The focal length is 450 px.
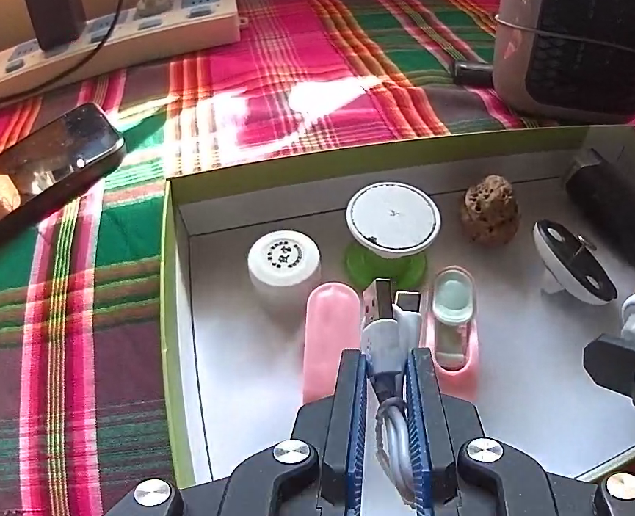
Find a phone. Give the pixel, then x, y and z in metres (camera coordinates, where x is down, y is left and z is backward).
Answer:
[17,189], at (-0.036, 0.171, -0.212)

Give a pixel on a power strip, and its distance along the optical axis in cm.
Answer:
(105, 50), 29.4 cm

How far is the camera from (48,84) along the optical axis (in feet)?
0.967

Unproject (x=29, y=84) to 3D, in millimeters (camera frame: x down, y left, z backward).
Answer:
(-134, 237, -291)

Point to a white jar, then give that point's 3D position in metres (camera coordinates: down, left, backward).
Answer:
[285,263], at (0.002, 0.012, -0.163)

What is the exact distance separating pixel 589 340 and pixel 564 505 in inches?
4.68

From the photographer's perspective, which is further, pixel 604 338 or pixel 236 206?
pixel 236 206

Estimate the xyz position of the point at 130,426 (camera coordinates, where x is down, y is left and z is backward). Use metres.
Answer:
(0.061, 0.070, -0.147)

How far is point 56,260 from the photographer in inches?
7.61

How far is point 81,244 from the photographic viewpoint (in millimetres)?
198

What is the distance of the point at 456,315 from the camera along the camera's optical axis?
0.144m

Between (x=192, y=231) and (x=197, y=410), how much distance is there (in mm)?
81

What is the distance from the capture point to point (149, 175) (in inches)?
8.86

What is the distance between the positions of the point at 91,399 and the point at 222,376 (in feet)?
0.181

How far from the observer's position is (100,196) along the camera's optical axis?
218mm

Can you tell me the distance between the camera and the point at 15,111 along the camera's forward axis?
0.948 feet

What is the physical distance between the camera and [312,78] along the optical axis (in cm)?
28.1

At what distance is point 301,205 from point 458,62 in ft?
0.583

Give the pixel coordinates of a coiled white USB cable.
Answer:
(384, 336)

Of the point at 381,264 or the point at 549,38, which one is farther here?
the point at 549,38
